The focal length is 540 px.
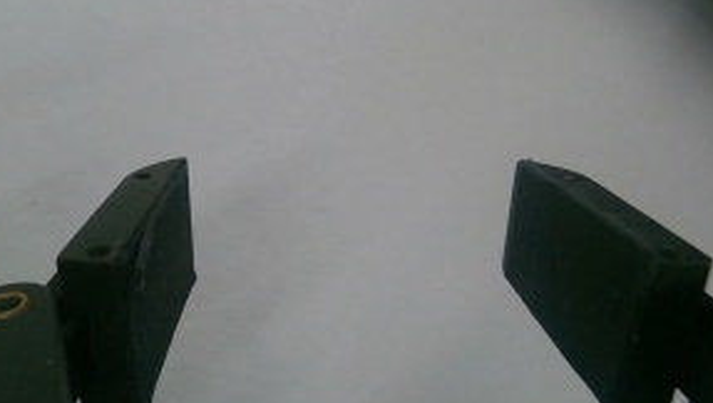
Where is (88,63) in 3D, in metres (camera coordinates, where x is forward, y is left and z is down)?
(0.172, 0.090, -0.047)

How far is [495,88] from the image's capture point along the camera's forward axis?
24.8 cm

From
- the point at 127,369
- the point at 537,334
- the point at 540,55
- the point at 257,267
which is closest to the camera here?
the point at 127,369

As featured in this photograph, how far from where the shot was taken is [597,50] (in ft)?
0.967

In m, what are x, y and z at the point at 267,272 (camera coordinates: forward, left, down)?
(0.165, 0.028, 0.022)

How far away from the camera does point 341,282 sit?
6.85 inches

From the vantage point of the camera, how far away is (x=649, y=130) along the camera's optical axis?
0.279 metres

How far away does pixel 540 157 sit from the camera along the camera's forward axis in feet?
0.784

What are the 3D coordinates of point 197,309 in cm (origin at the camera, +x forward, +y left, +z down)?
(15.1, 4.6, 3.1)

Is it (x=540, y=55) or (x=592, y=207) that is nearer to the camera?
(x=592, y=207)

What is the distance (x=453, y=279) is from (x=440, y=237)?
0.016 metres

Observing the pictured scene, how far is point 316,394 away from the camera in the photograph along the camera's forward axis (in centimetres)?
15.5

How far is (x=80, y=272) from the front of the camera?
0.068 metres

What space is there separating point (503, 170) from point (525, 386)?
0.277ft

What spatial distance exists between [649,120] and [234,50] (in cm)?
20.9

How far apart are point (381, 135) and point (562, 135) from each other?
0.303ft

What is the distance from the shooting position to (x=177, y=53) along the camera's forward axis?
0.188 meters

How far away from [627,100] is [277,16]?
0.596ft

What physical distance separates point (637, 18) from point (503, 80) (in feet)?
0.427

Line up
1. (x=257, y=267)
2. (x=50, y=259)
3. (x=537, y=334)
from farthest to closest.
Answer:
(x=537, y=334) → (x=257, y=267) → (x=50, y=259)

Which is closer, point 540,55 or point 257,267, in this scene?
point 257,267

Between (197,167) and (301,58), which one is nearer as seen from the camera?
(197,167)

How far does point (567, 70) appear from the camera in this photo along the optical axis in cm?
27.6
